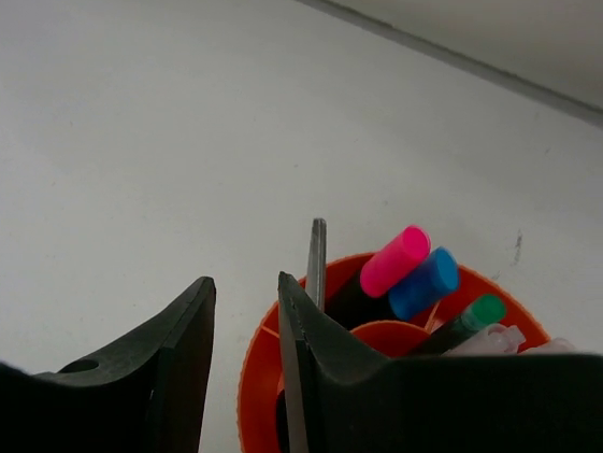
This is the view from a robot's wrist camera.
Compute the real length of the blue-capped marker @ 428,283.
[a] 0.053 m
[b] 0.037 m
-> b
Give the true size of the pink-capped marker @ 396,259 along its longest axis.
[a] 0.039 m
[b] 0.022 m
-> a
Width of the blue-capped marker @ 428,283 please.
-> 0.018 m
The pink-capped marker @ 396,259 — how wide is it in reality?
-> 0.016 m
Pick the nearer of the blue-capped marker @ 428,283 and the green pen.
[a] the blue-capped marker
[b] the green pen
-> b
